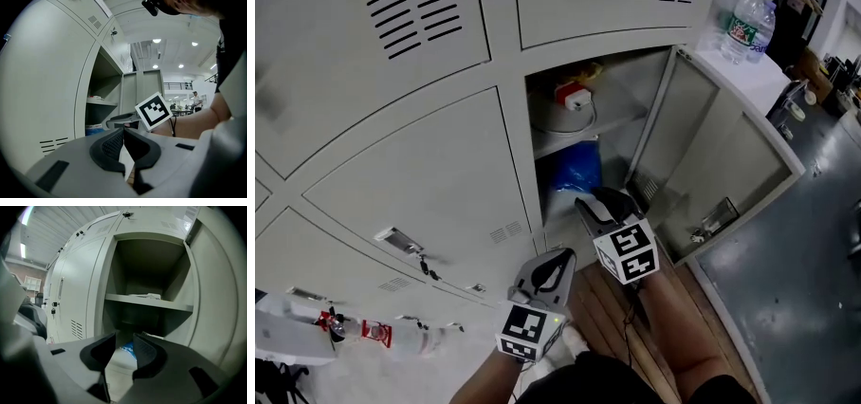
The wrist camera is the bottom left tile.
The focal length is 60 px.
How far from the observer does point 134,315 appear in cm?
52.2

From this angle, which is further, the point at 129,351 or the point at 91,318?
the point at 129,351

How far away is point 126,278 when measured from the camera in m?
0.486

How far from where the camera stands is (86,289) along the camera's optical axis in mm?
151

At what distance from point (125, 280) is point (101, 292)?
364mm

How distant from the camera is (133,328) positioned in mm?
443

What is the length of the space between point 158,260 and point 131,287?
1.059 feet

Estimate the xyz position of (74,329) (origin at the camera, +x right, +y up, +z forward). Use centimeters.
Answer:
(-17.8, -8.9, 17.2)

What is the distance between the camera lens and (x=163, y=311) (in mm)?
393

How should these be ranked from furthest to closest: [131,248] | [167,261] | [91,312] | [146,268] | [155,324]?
1. [155,324]
2. [146,268]
3. [167,261]
4. [131,248]
5. [91,312]

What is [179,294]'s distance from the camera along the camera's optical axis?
211mm

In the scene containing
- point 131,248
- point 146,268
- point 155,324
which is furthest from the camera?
point 155,324

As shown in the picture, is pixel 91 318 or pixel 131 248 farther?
pixel 131 248

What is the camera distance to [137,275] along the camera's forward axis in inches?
20.04

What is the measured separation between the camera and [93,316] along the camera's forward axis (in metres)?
0.145

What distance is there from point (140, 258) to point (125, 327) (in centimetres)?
46.7

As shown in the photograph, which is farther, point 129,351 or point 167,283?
point 167,283

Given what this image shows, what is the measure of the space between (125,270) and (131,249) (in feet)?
0.701

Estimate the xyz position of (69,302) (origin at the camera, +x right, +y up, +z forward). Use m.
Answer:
(-0.199, 0.010, 0.177)

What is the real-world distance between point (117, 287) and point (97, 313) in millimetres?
214

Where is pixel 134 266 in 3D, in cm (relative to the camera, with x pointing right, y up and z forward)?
(7.0, 25.3, 34.5)

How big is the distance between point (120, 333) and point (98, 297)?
10.90 inches

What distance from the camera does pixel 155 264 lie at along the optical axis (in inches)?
10.86
